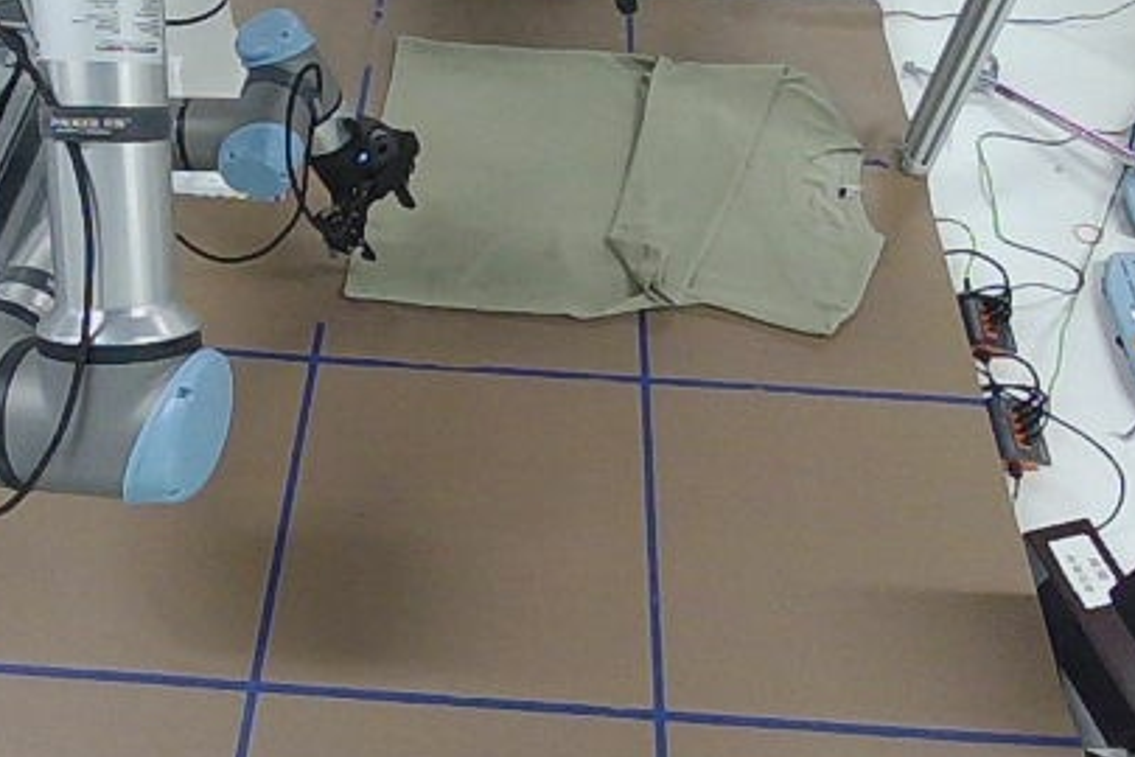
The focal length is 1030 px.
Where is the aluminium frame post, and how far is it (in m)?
(917, 138), 1.383 m
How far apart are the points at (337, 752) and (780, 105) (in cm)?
110.5
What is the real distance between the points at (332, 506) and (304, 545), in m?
0.055
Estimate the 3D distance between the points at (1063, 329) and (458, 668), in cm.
97.9
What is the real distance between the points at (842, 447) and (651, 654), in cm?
35.0
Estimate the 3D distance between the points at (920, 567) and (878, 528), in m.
0.057
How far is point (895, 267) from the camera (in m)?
1.340
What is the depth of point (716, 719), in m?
1.003
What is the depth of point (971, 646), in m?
1.046
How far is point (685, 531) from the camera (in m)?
1.119
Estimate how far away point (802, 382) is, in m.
1.230
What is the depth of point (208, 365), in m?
0.744
